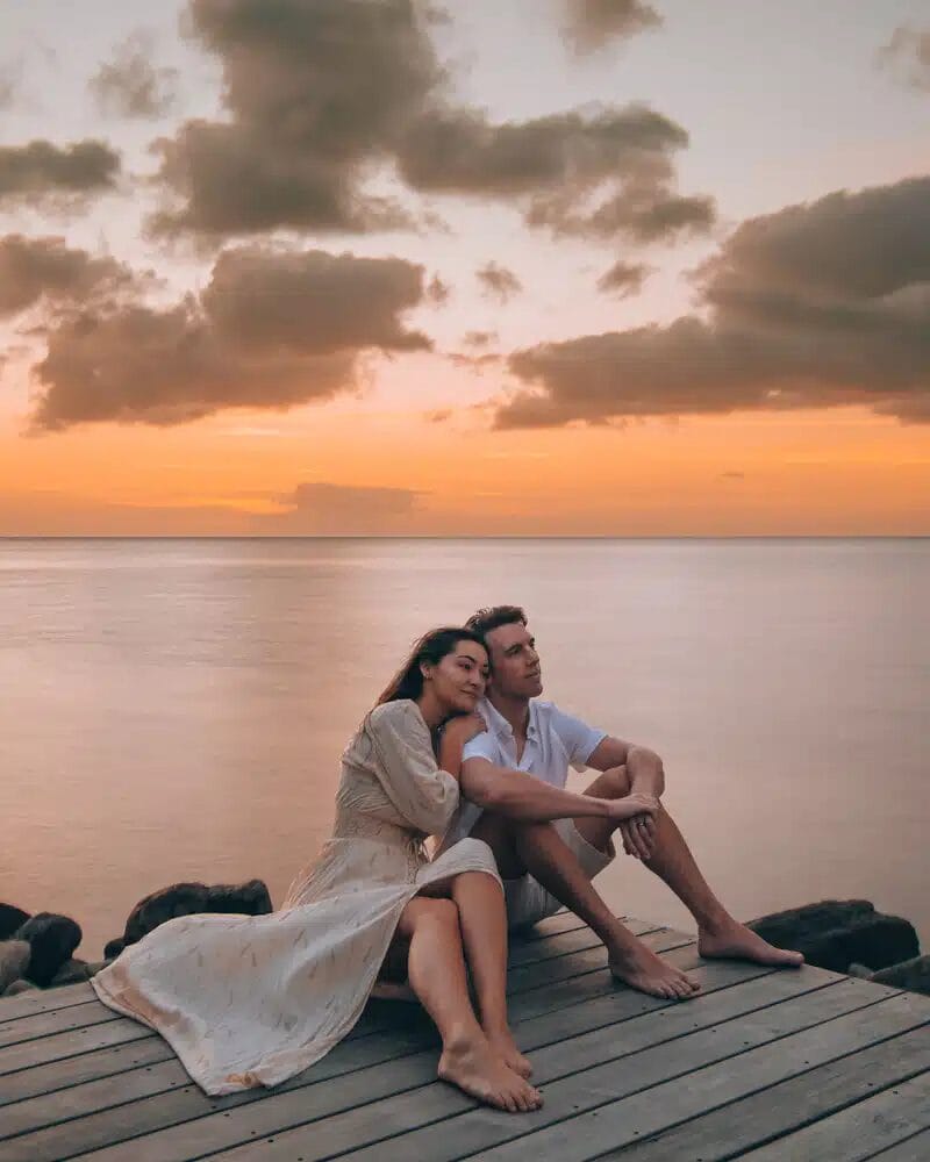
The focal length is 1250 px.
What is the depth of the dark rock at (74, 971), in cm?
681.2
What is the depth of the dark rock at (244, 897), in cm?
690.2
